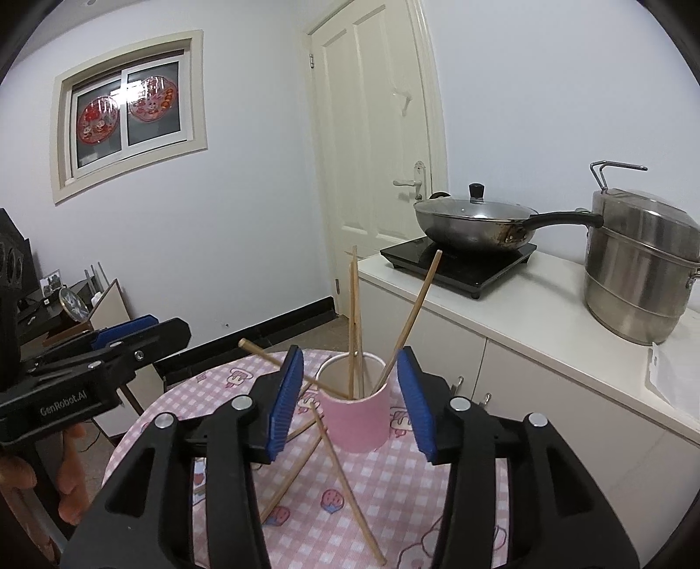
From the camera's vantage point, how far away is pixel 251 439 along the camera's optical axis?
6.6 centimetres

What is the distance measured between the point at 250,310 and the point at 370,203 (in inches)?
40.30

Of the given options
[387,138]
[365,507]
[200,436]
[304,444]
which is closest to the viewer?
[200,436]

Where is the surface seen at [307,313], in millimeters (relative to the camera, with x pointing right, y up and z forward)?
(-297, -199, 1924)

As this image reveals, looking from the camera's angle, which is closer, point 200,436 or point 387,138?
point 200,436

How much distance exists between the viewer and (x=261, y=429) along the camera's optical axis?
0.070 m

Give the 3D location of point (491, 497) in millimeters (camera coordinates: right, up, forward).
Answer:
(33, -50, 42)

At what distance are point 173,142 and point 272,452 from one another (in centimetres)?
173.4

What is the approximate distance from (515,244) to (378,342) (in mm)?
408

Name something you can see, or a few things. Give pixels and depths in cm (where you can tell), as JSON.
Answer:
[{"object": "white counter", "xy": [525, 324], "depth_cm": 38.1}, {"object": "steel steamer pot", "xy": [639, 272]}, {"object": "wok", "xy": [477, 219], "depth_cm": 47.4}]

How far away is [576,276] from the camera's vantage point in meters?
0.506

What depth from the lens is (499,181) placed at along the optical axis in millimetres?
723

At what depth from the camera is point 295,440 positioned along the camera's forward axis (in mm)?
315

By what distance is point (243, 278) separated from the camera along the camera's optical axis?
5.268 feet

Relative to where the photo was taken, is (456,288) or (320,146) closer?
(456,288)

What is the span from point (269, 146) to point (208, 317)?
1.123m

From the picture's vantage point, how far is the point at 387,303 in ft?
1.982

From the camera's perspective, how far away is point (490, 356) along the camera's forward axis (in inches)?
15.80
